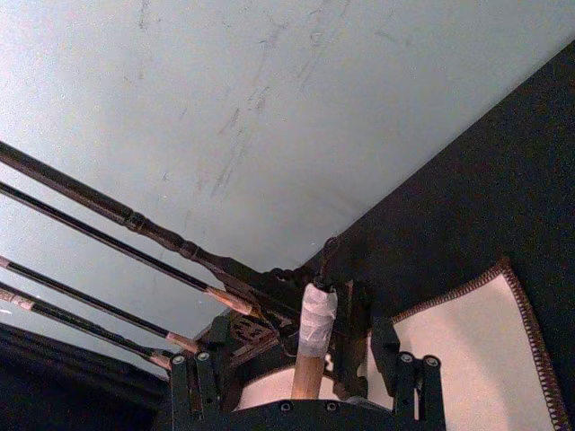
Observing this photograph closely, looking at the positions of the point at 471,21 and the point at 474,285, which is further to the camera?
the point at 471,21

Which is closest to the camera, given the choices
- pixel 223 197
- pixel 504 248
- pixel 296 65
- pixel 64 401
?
pixel 504 248

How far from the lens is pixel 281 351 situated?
419 millimetres

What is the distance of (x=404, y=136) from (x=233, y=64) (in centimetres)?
17.4

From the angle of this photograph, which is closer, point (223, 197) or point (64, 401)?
point (223, 197)

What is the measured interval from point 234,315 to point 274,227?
18.1cm

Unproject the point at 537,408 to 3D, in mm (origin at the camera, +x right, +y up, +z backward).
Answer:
(114, -87, -158)

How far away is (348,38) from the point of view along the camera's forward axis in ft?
0.933

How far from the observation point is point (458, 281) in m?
0.237

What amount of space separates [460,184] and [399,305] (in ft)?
0.359

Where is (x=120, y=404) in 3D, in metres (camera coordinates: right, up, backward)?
(-0.460, -0.528, -0.980)

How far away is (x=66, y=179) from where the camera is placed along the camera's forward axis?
0.228 meters

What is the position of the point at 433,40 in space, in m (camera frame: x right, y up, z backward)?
(0.116, 0.137, -0.274)

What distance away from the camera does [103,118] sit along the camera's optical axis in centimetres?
38.9

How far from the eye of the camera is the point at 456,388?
7.77 inches

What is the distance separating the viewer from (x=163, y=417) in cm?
83.7

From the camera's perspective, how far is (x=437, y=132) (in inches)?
12.95

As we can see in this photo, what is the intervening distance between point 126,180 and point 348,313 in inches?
13.00

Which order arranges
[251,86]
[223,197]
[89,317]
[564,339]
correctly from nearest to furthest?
1. [564,339]
2. [251,86]
3. [223,197]
4. [89,317]

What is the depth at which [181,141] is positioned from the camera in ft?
1.293

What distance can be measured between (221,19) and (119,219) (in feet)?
0.604

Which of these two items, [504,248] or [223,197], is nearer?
[504,248]

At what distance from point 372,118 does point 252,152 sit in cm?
13.2
